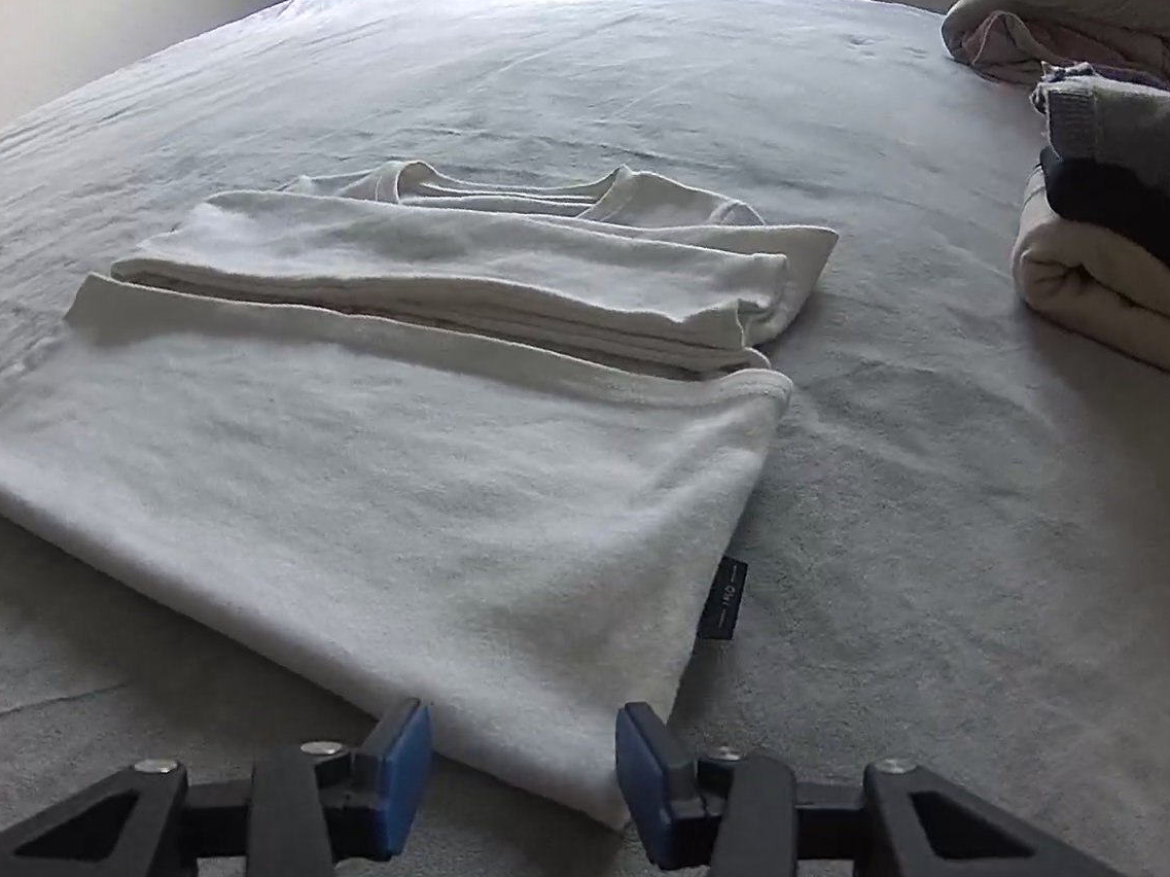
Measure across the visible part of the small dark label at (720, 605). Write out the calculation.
Actual size ~ 2.2 cm
Opposite edges: (713, 639), (732, 558)
Size in pixels = sqrt((732 - 713)**2 + (639 - 558)**2) = 83 px
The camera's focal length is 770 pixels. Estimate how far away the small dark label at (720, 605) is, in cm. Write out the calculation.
Depth = focal length * actual size / size in pixels = 770 * 2.2 / 83 = 20.4 cm
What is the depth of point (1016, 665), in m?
0.177
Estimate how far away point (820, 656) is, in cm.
18.8
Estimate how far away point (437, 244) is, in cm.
35.2
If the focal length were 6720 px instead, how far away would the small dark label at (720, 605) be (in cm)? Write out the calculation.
Depth = focal length * actual size / size in pixels = 6720 * 2.2 / 83 = 178.1 cm
